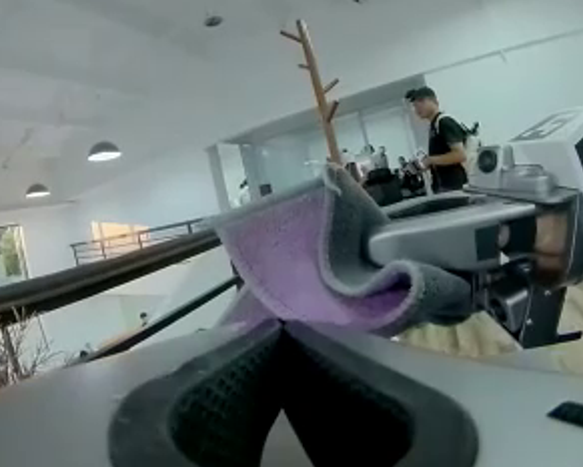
Q: Camera distance of the spot at pixel (53, 205)?
A: 6.27 metres
Q: Camera distance of the spot at pixel (287, 21)?
A: 3.71 metres
Q: Camera distance of the spot at pixel (275, 87)?
A: 4.04 metres
Q: Camera distance of the spot at pixel (91, 341)?
A: 6.46 metres
Q: Camera distance of the spot at pixel (205, 177)?
A: 4.95 metres
Q: Camera distance of the spot at pixel (407, 3)?
A: 3.13 metres
Q: Give the depth of the spot at pixel (465, 119) relative to the camera.
A: 3.44 metres
Q: How far is the spot at pixel (407, 3) from the spot at pixel (91, 341)?
A: 9.13 metres
